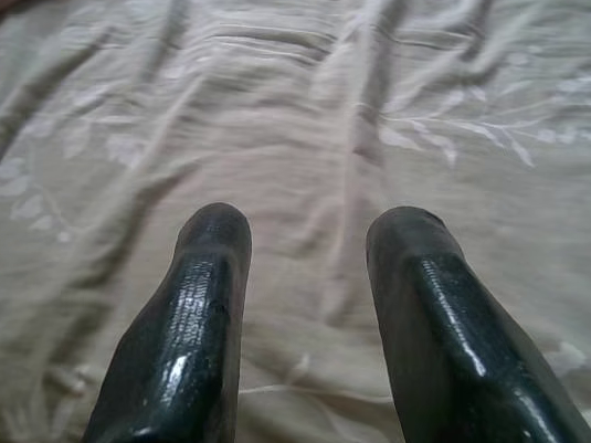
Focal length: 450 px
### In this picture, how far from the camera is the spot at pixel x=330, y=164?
Approx. 28.2 cm.

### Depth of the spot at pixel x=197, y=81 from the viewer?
Approx. 32.3 cm.

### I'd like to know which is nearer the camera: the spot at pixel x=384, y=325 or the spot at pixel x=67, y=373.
The spot at pixel x=384, y=325.

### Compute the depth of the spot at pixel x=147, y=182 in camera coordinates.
Approx. 27.9 cm.

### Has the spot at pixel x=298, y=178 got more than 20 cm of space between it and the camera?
Yes.

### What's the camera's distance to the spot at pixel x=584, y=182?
Approx. 27.5 cm.

